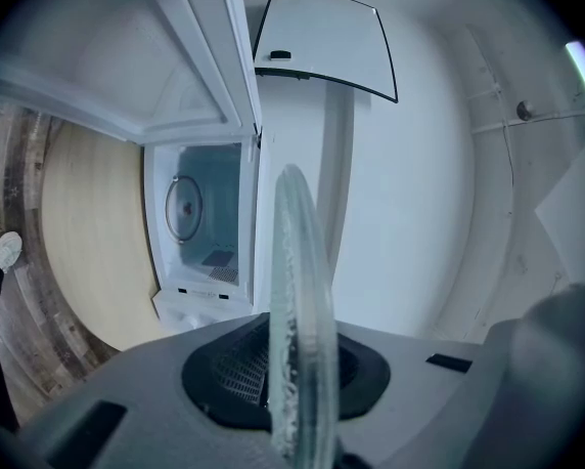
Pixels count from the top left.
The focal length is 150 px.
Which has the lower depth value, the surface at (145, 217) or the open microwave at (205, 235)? The surface at (145, 217)
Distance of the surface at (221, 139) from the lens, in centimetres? 21.8 centimetres
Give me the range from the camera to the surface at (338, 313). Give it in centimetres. 110.4 centimetres
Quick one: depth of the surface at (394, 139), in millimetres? 891 millimetres
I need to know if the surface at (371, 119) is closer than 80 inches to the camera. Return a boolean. True
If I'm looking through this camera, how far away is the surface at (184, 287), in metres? 0.291 metres
